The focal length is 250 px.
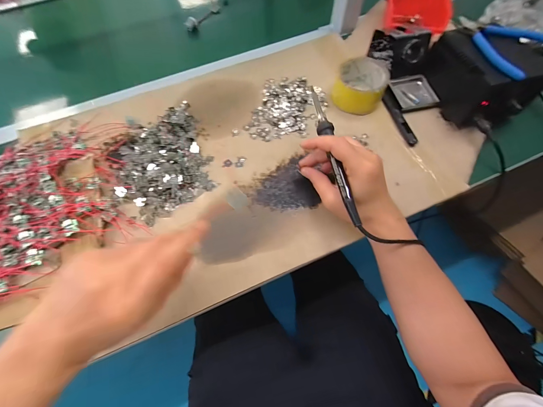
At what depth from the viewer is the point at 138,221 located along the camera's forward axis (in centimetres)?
36.7

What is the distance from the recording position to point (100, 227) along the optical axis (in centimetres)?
34.9

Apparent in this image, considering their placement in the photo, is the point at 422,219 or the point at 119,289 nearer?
the point at 119,289

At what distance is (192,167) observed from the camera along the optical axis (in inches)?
15.63

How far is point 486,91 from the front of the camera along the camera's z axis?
36.4 cm

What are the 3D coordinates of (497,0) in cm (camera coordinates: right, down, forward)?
(47.2, -42.4, 52.0)

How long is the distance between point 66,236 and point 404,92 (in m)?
0.583

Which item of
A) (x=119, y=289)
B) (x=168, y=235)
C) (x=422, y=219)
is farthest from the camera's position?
(x=422, y=219)

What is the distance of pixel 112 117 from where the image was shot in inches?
17.43

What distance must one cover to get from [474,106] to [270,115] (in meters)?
0.320

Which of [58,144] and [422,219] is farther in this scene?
[422,219]

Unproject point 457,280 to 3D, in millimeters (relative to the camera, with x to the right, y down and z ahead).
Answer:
(888, 366, 1184)

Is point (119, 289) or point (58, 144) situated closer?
point (119, 289)

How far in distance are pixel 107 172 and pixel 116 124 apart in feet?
0.323

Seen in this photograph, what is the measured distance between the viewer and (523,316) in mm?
972

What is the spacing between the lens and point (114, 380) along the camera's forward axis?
84.2 centimetres

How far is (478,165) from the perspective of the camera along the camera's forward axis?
41.4 cm

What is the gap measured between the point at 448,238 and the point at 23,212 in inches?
54.83

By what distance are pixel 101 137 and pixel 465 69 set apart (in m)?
0.602

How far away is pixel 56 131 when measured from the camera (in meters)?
0.429

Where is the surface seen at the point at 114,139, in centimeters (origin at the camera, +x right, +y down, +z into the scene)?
(-27.2, -11.1, 43.0)

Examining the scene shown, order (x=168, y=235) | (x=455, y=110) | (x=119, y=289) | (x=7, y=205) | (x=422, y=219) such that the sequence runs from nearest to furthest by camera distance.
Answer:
(x=119, y=289) → (x=168, y=235) → (x=7, y=205) → (x=455, y=110) → (x=422, y=219)

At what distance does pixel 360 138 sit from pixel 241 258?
0.274m
